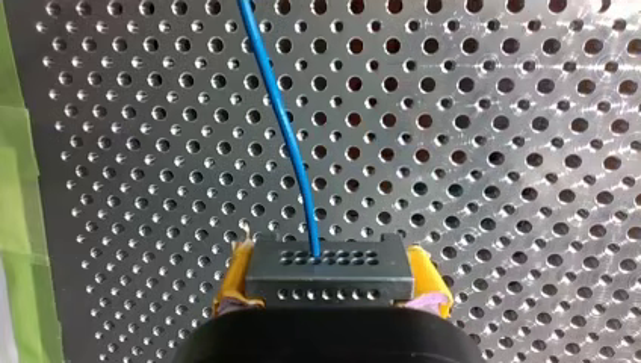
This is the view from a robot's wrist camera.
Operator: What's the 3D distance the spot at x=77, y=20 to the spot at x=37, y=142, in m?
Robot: approx. 0.088 meters
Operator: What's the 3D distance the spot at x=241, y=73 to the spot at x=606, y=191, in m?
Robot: approx. 0.217 meters
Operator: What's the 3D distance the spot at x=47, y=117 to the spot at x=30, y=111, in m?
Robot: approx. 0.012 meters
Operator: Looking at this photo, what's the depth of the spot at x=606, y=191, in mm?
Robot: approx. 254 millimeters
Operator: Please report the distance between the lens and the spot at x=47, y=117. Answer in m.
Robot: approx. 0.296 meters
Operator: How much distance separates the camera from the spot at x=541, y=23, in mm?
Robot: approx. 232 millimeters
